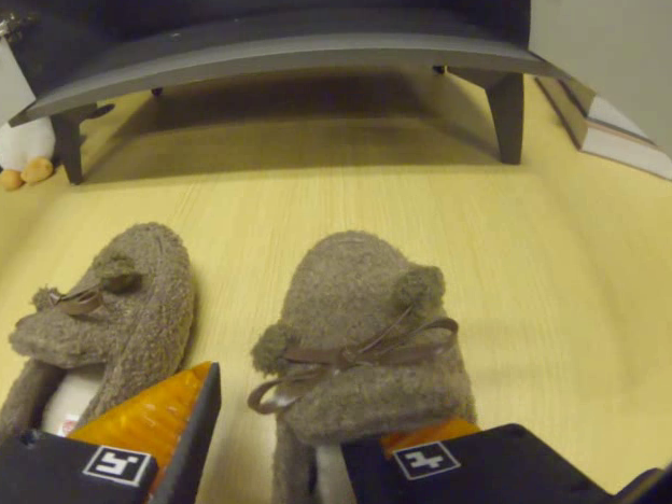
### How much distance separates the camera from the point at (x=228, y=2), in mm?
About 334 millimeters from the camera.

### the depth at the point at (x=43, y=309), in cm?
I'd say 12.0 centimeters.

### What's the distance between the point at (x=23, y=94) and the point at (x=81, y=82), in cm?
Estimated: 6.2 centimeters.

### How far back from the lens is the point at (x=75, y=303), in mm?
Approximately 119 millimeters.

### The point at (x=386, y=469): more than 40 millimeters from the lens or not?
yep

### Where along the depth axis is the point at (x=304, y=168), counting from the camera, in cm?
About 30.2 centimeters from the camera.

